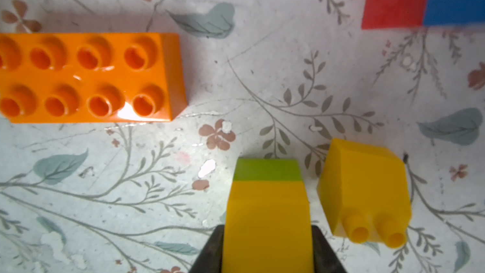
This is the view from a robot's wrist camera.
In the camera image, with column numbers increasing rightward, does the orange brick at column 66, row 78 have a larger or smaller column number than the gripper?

Smaller.

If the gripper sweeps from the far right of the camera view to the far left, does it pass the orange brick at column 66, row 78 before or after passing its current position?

After.

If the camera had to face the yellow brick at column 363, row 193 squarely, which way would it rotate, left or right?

Right.

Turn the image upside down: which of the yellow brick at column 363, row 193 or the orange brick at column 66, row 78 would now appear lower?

The orange brick.

